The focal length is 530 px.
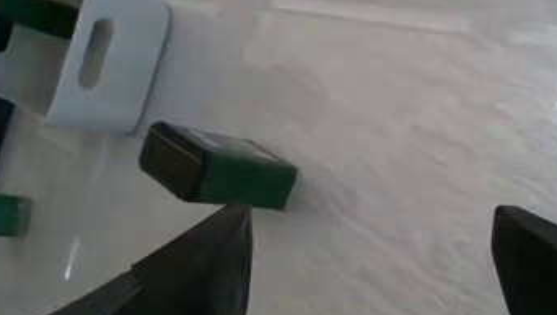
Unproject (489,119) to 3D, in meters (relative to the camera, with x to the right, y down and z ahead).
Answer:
(0.112, -0.020, 0.270)

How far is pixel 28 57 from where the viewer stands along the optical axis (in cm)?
57.3

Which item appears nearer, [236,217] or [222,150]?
[236,217]

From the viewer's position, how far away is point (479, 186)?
269 millimetres

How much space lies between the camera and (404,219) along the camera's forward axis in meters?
0.295

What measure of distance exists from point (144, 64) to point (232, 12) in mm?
95

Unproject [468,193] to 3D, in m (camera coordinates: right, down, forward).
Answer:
(0.101, 0.019, 0.273)

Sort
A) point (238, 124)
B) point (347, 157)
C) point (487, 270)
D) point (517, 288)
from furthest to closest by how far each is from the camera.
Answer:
point (238, 124) → point (347, 157) → point (487, 270) → point (517, 288)

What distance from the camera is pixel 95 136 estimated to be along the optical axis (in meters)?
0.533

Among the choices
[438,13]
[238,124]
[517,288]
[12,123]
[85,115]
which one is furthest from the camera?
[12,123]

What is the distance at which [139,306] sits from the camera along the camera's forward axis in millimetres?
67

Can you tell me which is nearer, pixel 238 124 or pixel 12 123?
pixel 238 124

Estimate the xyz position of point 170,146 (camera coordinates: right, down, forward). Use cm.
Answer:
(-6.1, -0.7, 30.6)

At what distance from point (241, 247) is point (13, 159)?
2.057ft

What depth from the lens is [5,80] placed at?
557 mm

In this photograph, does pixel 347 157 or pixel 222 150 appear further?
pixel 347 157

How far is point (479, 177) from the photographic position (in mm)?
270

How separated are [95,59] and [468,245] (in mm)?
327

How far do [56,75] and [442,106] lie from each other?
1.470 feet

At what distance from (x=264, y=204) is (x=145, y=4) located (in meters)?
0.216

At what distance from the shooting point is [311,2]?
366mm

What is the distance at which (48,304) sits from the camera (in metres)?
0.546

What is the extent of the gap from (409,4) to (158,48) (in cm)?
24.1
